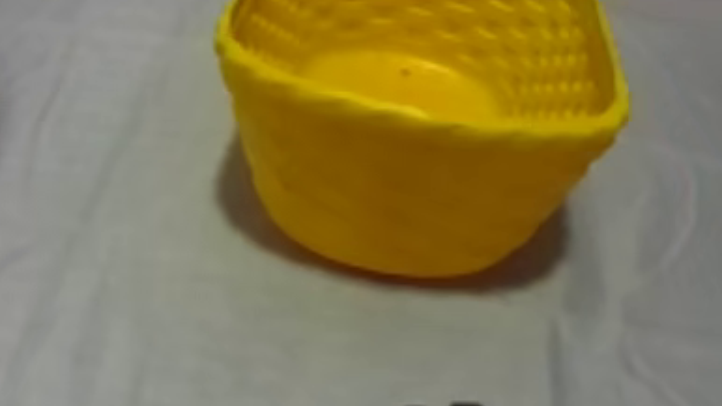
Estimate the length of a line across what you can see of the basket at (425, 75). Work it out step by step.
Actual size: about 16.3 cm
Opposite edges: (234, 109), (627, 109)
Apparent size = 627 - 234 = 393 px
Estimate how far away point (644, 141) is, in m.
0.478
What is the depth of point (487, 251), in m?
0.335
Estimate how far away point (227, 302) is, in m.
0.306
